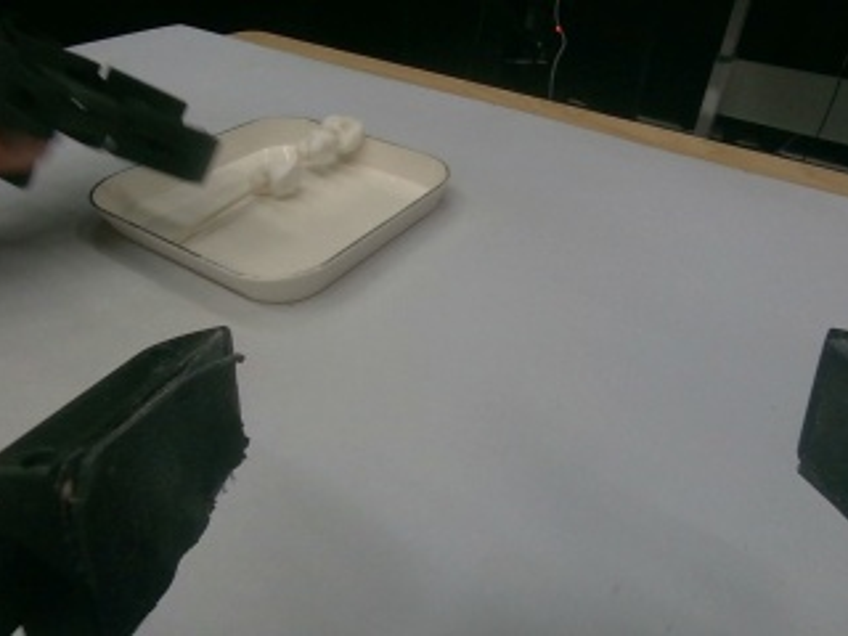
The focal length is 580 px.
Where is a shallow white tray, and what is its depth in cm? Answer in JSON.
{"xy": [276, 245], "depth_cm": 29.2}
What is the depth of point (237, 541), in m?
0.172
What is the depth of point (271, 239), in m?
0.296
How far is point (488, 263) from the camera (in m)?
0.292
